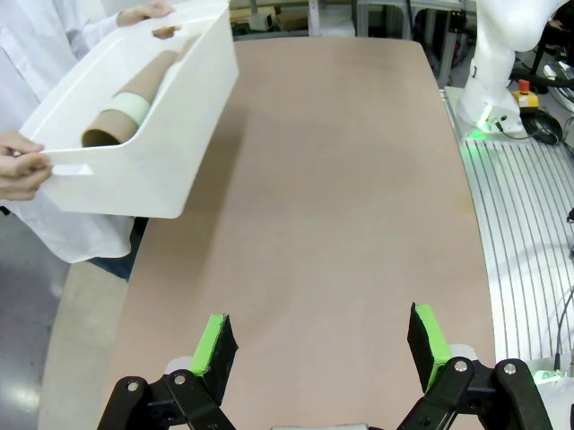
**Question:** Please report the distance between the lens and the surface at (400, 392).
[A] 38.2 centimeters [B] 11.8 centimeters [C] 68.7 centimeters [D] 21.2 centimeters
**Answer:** A

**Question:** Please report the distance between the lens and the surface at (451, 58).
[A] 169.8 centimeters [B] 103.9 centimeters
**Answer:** A

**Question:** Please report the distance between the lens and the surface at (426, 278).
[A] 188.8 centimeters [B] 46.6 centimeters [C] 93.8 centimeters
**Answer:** B

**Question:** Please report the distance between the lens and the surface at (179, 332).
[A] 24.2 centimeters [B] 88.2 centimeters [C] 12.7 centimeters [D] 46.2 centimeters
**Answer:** D

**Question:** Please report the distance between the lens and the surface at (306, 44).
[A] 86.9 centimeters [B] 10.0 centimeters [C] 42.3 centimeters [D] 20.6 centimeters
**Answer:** A

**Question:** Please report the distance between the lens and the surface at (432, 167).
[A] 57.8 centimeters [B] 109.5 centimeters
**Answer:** A

